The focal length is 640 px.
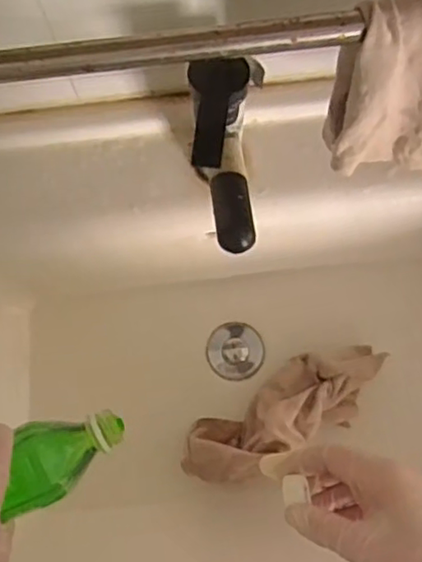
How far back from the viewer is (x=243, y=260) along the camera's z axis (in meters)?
0.644

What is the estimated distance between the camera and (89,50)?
14.17 inches

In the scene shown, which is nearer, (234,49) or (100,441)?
(234,49)

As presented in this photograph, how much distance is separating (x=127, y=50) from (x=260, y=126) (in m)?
0.270

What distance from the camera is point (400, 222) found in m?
0.638

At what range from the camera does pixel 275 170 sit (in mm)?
616

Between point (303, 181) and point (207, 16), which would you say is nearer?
point (207, 16)

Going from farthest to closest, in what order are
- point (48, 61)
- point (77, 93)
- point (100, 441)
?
point (77, 93), point (100, 441), point (48, 61)

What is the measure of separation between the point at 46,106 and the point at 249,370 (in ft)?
1.138

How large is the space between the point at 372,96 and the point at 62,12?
257 mm

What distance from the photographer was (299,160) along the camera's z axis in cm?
60.9

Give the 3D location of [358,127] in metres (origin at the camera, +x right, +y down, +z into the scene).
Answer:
(0.098, -0.102, 0.427)

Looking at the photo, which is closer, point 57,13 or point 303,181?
point 57,13

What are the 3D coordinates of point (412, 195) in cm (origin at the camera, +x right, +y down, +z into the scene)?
(19.5, -8.3, 62.2)

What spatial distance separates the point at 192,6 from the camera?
1.629 ft

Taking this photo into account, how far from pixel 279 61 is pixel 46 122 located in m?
0.230

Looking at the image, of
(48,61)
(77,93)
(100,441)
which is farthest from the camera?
(77,93)

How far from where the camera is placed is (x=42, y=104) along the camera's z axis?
611 millimetres

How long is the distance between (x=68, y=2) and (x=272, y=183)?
9.58 inches

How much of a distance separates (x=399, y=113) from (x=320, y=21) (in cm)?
10.1

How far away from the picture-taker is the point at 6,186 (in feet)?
2.034

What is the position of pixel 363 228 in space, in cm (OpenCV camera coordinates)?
(15.1, -5.2, 63.6)

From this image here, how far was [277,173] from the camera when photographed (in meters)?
0.615
